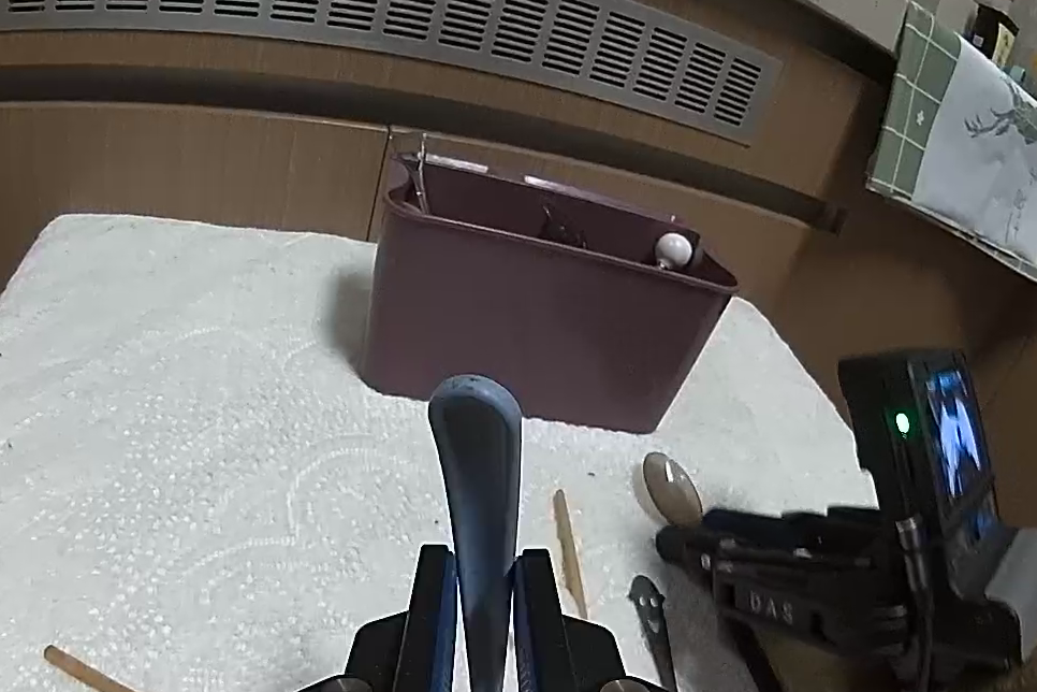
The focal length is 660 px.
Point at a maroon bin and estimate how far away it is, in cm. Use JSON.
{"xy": [534, 284], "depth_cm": 31.3}
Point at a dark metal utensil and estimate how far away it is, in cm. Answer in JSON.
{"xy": [641, 594], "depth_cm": 28.7}
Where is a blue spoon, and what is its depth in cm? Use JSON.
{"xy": [475, 415], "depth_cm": 8.5}
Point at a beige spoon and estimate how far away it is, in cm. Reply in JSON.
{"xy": [671, 488], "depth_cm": 33.8}
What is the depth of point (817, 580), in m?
0.21
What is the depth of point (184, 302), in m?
0.36
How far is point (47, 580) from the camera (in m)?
0.21
